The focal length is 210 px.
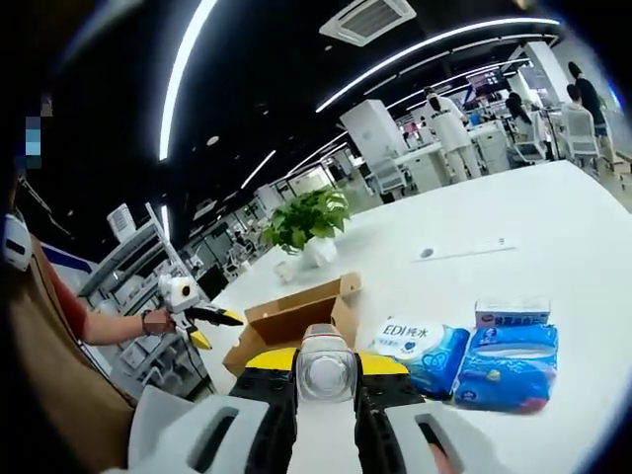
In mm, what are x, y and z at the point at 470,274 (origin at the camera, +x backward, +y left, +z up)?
(-363, -301, -40)

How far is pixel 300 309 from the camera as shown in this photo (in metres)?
0.460

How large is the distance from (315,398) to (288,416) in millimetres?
29

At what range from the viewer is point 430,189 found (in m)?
2.813

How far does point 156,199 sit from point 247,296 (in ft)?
11.841

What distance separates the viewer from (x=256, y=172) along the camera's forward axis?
511.6 cm

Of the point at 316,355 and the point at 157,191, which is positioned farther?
the point at 157,191

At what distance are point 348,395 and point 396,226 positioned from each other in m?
0.797

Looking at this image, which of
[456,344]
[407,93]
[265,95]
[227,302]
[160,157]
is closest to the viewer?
[456,344]

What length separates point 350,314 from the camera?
1.374 ft

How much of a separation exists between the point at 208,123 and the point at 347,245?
2990mm

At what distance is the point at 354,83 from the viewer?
2.995 metres

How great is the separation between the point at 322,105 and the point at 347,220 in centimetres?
372.6

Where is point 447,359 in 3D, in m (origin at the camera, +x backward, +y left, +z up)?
(-0.200, -0.147, -0.128)

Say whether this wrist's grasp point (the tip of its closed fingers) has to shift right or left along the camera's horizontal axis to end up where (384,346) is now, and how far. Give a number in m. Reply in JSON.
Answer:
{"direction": "right", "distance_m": 0.070}

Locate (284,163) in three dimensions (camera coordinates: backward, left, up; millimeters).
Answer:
(-5377, 1180, 2569)

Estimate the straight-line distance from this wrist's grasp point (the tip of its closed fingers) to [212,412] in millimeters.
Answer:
97

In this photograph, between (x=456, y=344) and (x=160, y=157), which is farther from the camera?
(x=160, y=157)

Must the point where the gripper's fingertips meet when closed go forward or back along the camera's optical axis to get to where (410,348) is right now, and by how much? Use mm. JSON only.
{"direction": "forward", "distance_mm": 109}

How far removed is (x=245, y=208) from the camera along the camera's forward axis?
5.576 m

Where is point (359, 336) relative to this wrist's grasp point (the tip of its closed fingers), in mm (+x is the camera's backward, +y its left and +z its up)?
(-278, -57, -113)

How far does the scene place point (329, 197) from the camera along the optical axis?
2.629 feet

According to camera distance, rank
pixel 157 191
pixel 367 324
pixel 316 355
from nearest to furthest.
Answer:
pixel 316 355 < pixel 367 324 < pixel 157 191

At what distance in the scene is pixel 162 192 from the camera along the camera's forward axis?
288.5 centimetres

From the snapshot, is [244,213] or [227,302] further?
[244,213]

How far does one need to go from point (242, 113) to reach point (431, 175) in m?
3.113

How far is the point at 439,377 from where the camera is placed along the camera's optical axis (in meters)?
0.190
